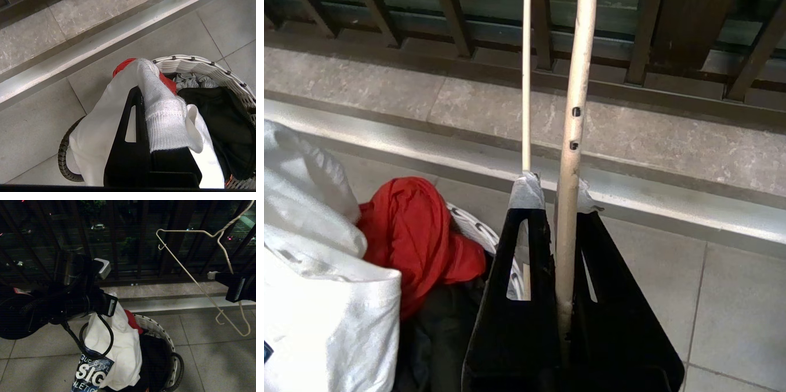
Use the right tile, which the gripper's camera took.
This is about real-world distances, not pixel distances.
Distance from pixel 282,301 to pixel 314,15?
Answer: About 48 centimetres
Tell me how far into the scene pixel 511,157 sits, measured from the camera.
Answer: About 73 centimetres
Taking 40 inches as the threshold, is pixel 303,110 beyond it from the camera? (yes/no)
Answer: No
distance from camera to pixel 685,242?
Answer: About 75 centimetres
